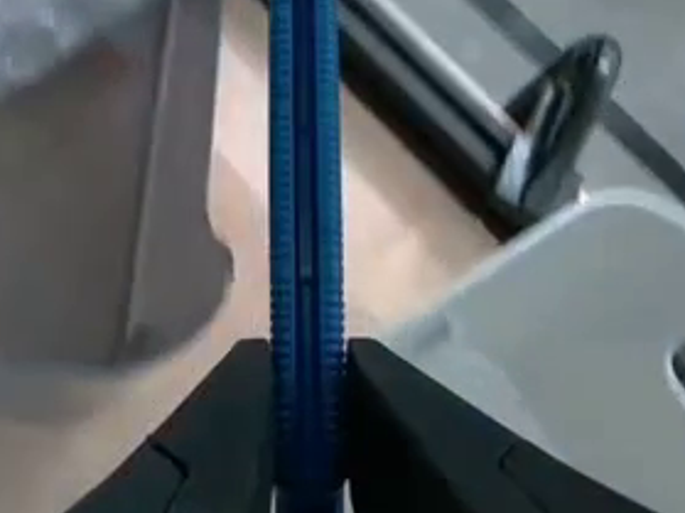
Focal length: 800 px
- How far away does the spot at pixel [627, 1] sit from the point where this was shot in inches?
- 70.1 inches
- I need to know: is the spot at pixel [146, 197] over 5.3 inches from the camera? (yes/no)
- Yes
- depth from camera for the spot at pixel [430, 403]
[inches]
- 3.4 inches
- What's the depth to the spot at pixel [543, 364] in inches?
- 9.1 inches
